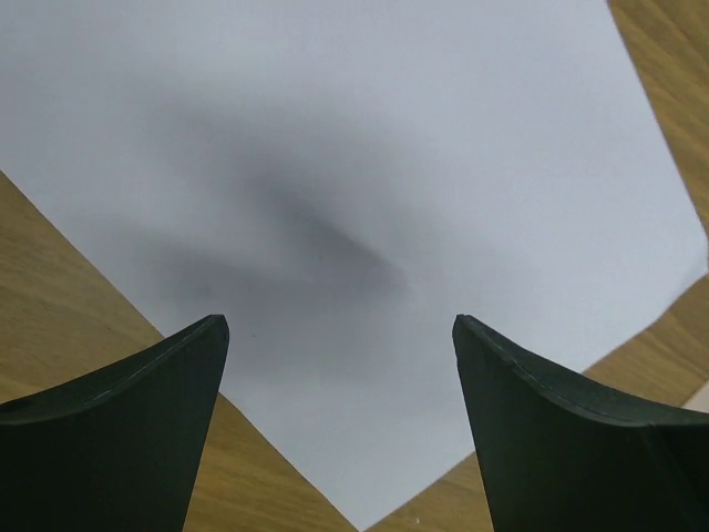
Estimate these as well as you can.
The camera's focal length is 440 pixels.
- Distance, point (435,294) to point (406,241) in cm? Just the number.
= 2.7
- Which is at less depth: point (157,483) or point (326,268)?
= point (157,483)
- Is point (37,91) further back in the scene than point (435,294)?
= no
- Does point (406,241) fall at a range of less than 40 cm from the camera?
= yes
- For point (41,289) and point (551,483), which is farther from the camera?
= point (41,289)
- How far off is point (326,268) from point (41,289) in cm? Just the number.
= 10.4
- How far is point (551,483) to point (37,91) in cm? Just the number.
= 18.1
